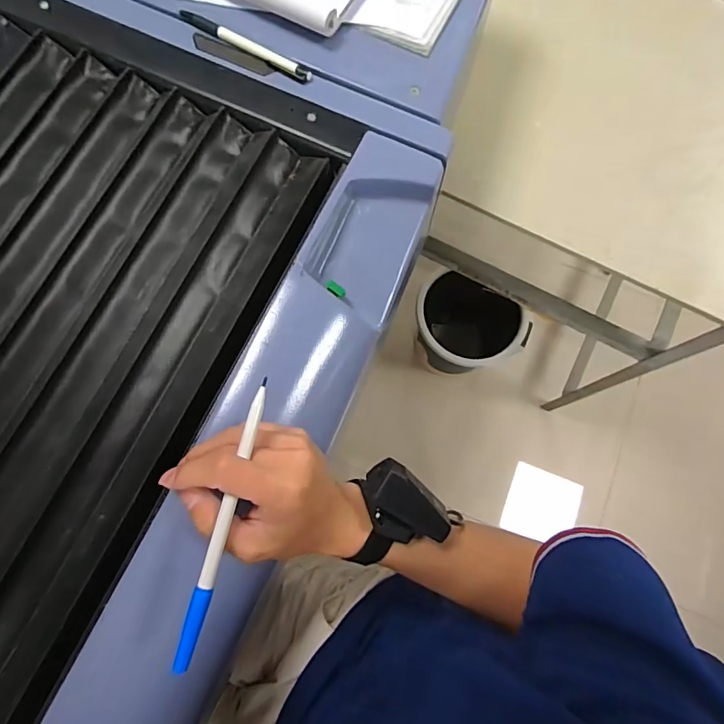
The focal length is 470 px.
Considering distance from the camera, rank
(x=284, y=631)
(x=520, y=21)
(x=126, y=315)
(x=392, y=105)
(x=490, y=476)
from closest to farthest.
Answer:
(x=126, y=315)
(x=392, y=105)
(x=284, y=631)
(x=520, y=21)
(x=490, y=476)

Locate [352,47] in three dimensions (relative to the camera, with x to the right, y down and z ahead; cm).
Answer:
(-0.9, -29.0, 43.1)

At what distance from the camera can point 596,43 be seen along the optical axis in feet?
2.41

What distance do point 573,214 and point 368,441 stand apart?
68.0 centimetres

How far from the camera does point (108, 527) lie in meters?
0.34

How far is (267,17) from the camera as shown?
0.43m

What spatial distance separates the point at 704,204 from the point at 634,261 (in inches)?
5.78

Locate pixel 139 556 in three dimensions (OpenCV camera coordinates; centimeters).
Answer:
(-15.5, 13.5, 32.6)

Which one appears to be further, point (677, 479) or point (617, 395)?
point (677, 479)

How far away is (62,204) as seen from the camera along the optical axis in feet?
1.33

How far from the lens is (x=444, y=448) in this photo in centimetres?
122.4

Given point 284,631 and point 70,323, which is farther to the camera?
point 284,631

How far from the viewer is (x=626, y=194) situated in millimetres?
668

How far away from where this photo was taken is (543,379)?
1322mm

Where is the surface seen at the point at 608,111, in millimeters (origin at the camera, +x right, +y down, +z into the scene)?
(378, -384, 718)

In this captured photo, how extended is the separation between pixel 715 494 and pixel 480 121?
1.46m

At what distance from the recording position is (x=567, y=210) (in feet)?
2.16

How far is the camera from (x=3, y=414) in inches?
14.37

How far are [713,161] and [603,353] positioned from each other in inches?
24.16

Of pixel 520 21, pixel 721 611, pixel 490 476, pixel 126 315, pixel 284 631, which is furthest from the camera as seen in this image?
pixel 721 611

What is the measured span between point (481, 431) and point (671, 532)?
843mm

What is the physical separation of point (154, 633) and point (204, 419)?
0.478ft
